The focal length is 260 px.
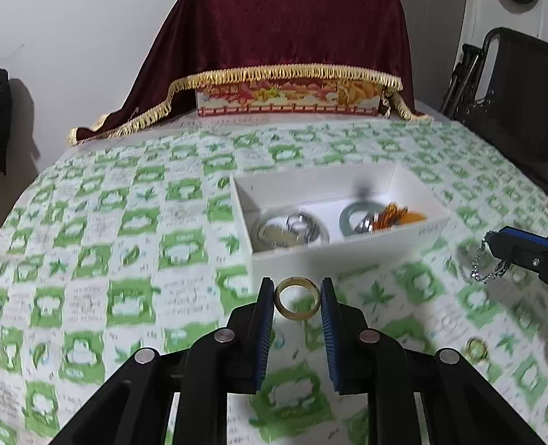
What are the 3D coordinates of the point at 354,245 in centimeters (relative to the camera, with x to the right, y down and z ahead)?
(5.8, 1.7, 18.5)

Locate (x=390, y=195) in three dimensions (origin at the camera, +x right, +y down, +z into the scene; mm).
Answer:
(137, -32, 287)

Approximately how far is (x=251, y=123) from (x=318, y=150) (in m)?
0.168

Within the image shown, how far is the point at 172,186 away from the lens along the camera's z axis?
11.56 inches

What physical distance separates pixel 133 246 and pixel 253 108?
39.0 centimetres

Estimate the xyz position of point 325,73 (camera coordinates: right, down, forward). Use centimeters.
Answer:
(9.8, -29.6, 45.7)

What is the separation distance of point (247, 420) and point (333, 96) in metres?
0.558

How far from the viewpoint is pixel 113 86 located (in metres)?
0.590

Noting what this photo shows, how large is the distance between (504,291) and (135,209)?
1.315ft

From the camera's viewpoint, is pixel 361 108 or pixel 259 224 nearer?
pixel 259 224

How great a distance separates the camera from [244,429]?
11.9 cm

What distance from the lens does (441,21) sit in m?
0.573

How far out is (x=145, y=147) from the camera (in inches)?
14.75

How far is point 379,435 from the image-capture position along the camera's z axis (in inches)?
1.48

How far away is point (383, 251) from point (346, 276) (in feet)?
0.123

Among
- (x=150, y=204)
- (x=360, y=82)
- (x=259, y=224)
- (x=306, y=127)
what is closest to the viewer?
(x=259, y=224)

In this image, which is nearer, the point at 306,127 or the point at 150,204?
the point at 150,204

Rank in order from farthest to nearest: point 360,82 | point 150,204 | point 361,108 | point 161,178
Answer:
point 361,108
point 360,82
point 161,178
point 150,204

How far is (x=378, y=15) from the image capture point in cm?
37.3

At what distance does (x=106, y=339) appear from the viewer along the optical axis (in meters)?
0.151

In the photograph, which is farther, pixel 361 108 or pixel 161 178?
pixel 361 108

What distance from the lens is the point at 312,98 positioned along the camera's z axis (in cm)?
50.2

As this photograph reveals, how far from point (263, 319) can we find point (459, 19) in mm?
1118
